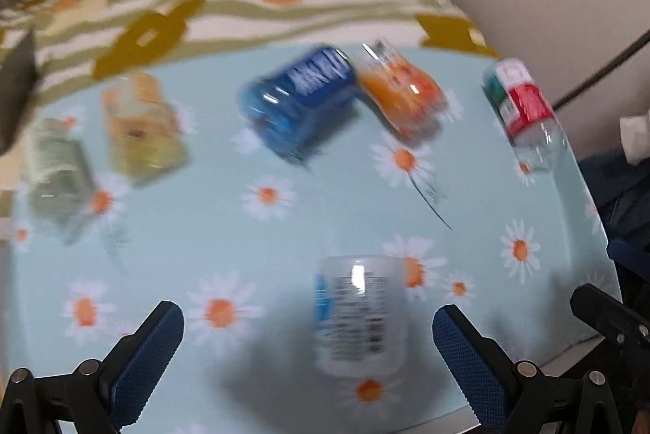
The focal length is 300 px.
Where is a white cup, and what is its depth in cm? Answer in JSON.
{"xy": [360, 316], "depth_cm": 16.4}
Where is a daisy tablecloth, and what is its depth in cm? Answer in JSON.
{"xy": [197, 239], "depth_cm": 22.7}
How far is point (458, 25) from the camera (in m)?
0.45
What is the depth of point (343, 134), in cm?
26.4
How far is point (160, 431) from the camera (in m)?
0.17
